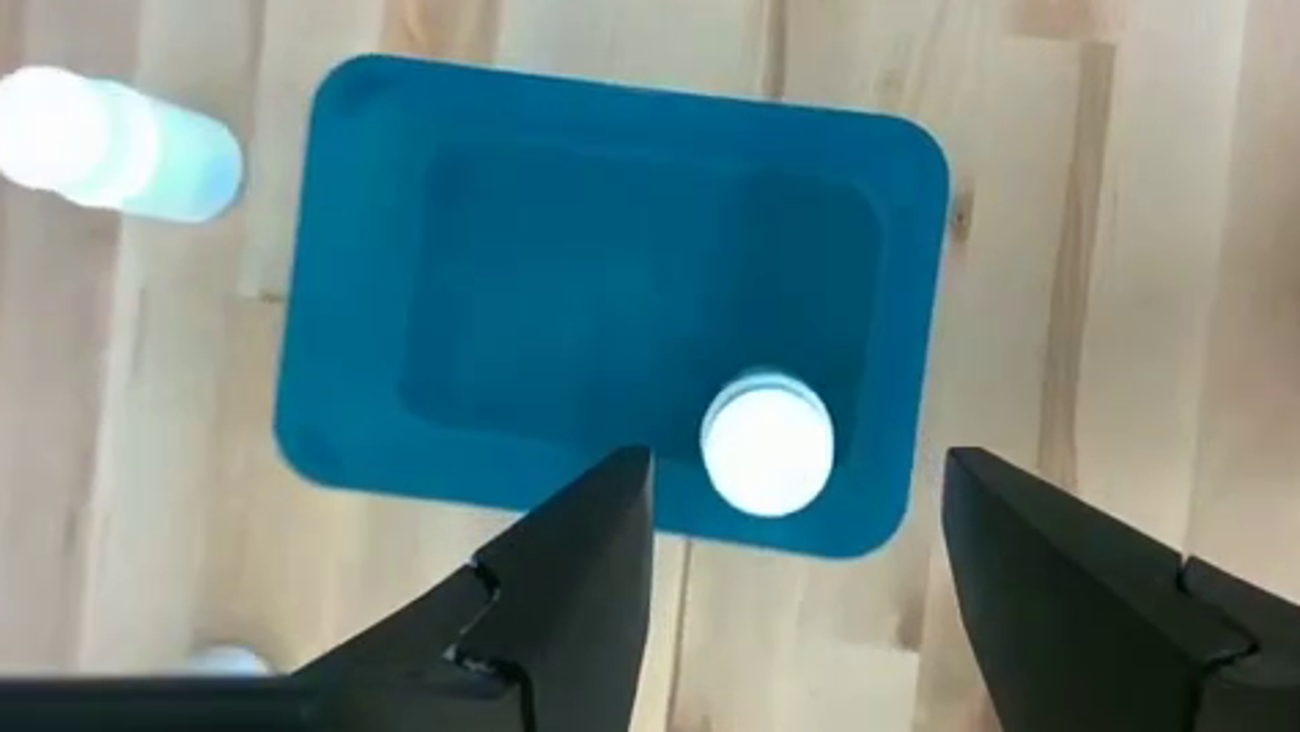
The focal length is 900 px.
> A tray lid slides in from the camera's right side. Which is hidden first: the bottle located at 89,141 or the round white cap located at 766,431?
the round white cap
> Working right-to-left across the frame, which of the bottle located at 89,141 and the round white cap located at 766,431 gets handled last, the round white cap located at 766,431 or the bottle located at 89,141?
the bottle
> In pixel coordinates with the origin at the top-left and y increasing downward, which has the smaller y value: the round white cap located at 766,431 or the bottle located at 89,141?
the bottle
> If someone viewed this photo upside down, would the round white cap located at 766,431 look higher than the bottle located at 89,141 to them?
yes
